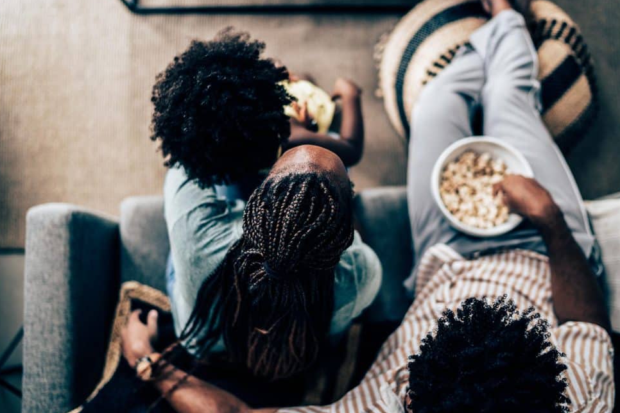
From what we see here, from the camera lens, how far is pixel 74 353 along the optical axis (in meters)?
0.85

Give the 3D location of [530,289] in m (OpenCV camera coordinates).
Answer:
(0.45, 0.17, 0.89)

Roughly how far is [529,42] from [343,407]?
99cm

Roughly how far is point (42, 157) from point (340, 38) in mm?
1093

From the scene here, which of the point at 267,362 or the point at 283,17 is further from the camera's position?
the point at 283,17

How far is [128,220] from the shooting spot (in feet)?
3.36

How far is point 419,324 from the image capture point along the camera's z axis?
863mm

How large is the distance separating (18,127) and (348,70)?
1.14m

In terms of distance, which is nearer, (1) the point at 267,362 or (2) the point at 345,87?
(1) the point at 267,362

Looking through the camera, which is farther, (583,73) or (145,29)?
(145,29)

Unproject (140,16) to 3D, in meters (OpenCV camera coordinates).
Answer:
(-0.58, -0.66, 1.47)

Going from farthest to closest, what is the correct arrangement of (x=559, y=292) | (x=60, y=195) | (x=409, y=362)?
(x=60, y=195) > (x=559, y=292) > (x=409, y=362)

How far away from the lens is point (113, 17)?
4.82 feet

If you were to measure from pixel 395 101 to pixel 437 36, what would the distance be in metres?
0.20

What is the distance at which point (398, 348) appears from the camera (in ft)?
2.79

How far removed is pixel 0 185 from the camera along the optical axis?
55.4 inches

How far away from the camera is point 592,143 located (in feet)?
4.94

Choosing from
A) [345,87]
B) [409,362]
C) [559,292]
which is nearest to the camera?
[409,362]

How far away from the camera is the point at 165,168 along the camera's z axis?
4.67 feet

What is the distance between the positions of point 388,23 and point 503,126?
67cm

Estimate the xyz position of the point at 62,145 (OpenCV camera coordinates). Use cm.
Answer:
(-83, -20, 144)

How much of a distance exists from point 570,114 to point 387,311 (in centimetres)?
74

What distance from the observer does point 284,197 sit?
1.77ft
